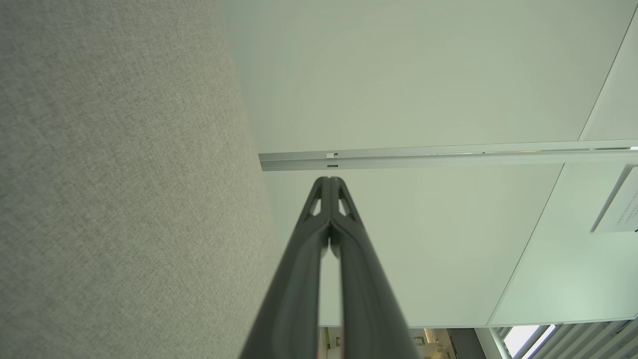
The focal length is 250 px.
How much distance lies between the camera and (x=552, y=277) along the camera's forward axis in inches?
36.98

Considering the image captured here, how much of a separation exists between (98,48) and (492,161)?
0.85 metres

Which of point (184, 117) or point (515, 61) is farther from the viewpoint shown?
point (515, 61)

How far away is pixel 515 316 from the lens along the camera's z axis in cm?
108.2

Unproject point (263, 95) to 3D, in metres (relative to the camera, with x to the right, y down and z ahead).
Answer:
(-0.154, -0.207, 0.674)

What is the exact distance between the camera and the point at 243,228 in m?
0.34

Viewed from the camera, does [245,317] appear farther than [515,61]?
No

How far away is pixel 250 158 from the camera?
39.1 cm

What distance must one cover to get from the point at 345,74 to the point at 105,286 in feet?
2.03

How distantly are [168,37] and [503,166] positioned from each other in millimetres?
864

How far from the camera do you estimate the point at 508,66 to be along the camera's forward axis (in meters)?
0.58

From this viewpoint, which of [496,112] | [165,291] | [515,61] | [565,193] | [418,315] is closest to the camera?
[165,291]

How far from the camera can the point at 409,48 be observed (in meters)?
0.58

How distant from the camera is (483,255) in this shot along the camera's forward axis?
92.5 cm

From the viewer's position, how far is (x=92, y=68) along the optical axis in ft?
0.45

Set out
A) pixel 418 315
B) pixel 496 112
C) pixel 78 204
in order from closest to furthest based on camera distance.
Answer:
pixel 78 204 → pixel 496 112 → pixel 418 315

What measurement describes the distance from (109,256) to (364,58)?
0.62m

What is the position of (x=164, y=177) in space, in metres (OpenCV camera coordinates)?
(-0.126, 0.006, 0.195)

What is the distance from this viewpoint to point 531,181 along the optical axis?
29.12 inches

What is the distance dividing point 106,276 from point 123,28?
16.4cm

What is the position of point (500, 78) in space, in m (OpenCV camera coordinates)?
(0.456, -0.231, 0.596)

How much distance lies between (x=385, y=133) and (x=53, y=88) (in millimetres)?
680

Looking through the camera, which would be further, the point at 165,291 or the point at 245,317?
the point at 245,317
